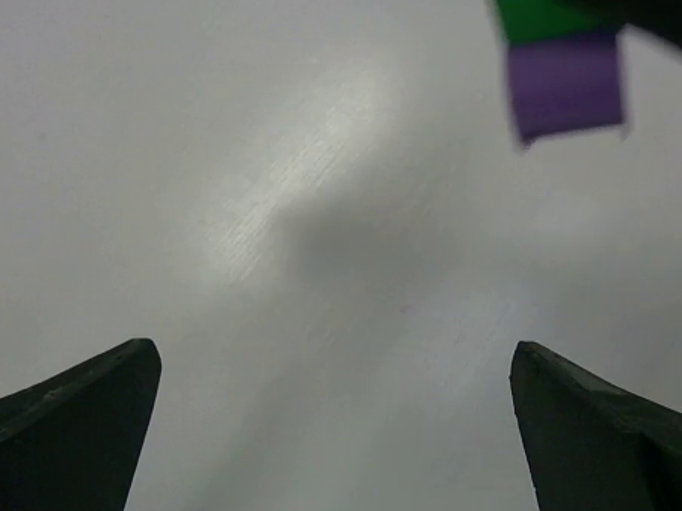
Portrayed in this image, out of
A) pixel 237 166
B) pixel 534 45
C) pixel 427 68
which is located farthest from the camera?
pixel 427 68

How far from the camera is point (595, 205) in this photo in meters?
0.452

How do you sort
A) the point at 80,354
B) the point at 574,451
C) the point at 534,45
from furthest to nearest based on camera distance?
the point at 80,354 → the point at 534,45 → the point at 574,451

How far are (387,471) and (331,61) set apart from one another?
281 millimetres

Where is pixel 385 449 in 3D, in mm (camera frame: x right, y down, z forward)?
(30, 132, 393)

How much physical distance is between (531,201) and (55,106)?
32.7cm

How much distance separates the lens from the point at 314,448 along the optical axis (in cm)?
38.1

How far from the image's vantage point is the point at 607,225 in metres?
0.453

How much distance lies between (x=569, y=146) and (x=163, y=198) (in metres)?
0.299

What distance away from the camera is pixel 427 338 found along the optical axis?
1.338 feet

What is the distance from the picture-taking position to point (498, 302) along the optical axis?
424 mm

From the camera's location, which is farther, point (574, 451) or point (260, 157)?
point (260, 157)

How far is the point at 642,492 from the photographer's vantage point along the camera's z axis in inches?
3.08

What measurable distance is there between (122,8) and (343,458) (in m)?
0.320

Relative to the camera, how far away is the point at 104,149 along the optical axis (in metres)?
0.366

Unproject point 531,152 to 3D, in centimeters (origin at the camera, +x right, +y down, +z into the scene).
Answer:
(14.3, -7.6, 44.2)

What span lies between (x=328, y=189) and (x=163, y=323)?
13.7cm

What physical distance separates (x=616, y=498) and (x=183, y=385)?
0.314 meters

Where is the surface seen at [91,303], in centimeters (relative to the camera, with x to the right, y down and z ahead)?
(-15.0, 2.9, 35.5)

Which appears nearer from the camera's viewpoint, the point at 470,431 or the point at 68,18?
the point at 68,18

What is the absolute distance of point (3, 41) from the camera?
357 millimetres

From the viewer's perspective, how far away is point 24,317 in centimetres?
34.6

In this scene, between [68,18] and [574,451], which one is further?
[68,18]
